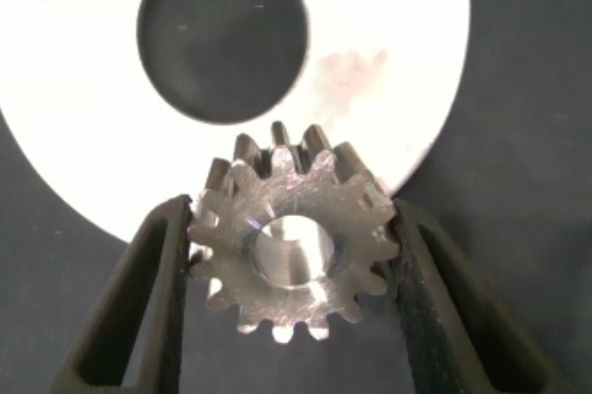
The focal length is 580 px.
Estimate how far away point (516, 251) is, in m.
0.189
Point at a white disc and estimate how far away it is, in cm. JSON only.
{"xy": [121, 152], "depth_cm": 17.3}
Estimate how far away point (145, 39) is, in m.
0.168
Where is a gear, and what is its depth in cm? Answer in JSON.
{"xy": [294, 211], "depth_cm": 10.9}
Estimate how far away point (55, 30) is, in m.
0.164
